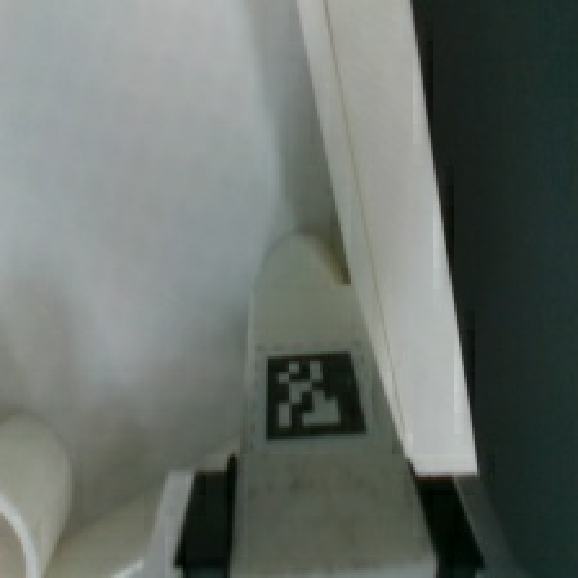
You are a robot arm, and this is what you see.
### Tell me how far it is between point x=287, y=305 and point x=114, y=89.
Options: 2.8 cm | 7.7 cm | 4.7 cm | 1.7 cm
7.7 cm

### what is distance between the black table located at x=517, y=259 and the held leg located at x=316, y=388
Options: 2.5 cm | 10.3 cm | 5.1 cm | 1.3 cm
10.3 cm

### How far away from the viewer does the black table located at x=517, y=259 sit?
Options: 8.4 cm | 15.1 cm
15.1 cm

